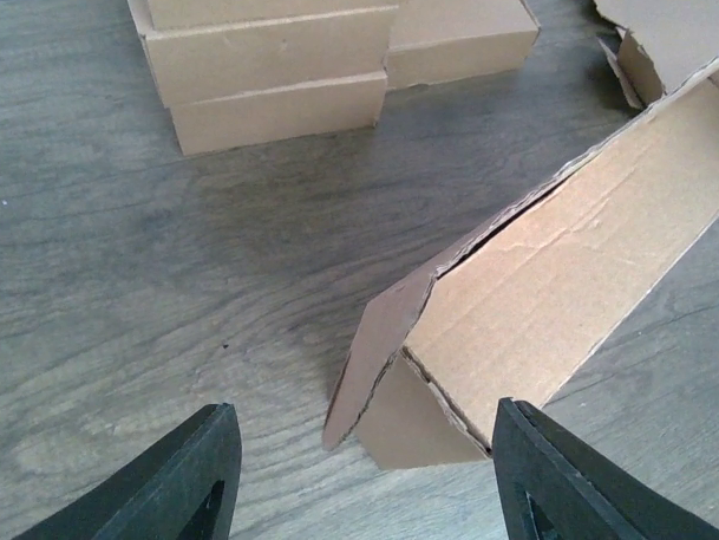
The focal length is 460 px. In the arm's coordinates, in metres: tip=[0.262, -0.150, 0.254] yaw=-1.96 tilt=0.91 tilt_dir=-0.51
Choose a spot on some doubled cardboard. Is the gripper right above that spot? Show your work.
Doubled cardboard: at (198, 64)
Where the gripper would land: (310, 474)
Gap right in the picture ≈ -0.095 m
Gap up in the picture ≈ 0.253 m
Picture right, in the arm's axes = (cos(yaw), sin(yaw)) = (cos(-1.96), sin(-1.96)) = (-0.379, -0.925)
Picture up, in the arm's axes = (-sin(yaw), cos(yaw)) = (0.925, -0.379)
Move = gap right * picture right + gap up * picture up = -0.095 * (-0.379, -0.925) + 0.253 * (0.925, -0.379) = (0.270, -0.008) m
Target = tip + move = (0.262, -0.150) + (0.270, -0.008) = (0.532, -0.158) m
Length of the move = sqrt(0.270^2 + (-0.008)^2) = 0.270 m
Lined up (within 0.02 m)? 0.270 >= 0.02, so no
